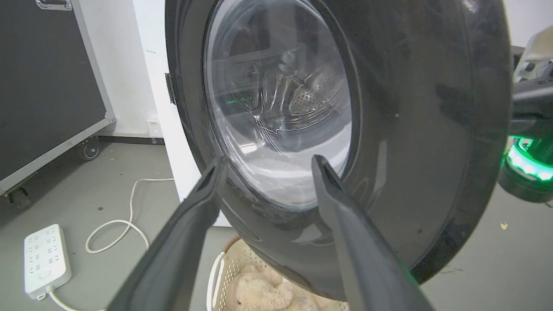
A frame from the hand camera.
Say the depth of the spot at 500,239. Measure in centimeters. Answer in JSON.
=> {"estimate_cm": 66.1}
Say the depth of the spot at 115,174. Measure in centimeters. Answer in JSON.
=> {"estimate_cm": 96.2}
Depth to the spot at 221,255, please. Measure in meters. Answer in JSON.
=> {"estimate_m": 0.448}
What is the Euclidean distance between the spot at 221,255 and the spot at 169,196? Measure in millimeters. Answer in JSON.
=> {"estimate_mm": 494}
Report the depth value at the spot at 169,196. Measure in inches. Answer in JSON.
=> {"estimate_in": 32.9}
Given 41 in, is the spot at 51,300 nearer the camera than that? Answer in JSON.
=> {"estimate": true}
